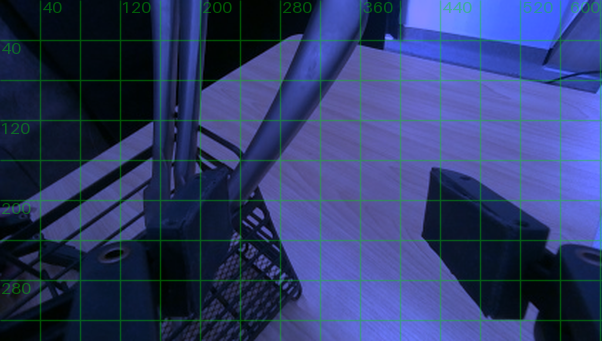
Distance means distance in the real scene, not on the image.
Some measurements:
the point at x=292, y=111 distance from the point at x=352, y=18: 33 mm
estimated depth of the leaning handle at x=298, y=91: 99 mm
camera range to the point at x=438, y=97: 371 mm
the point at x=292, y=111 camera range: 103 mm
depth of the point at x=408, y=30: 1778 mm
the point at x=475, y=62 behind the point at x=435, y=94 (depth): 1147 mm
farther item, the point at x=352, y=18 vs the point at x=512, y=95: the point at x=512, y=95
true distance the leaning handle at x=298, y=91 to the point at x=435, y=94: 329 mm
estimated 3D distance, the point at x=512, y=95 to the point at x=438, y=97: 79 mm
